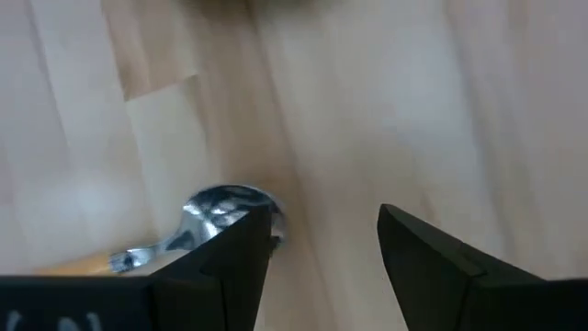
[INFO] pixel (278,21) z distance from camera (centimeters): 15
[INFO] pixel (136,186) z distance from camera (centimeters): 17
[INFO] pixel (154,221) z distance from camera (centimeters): 16
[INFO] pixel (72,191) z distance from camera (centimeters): 17
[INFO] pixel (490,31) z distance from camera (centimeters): 13
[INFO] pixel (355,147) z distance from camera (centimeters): 14
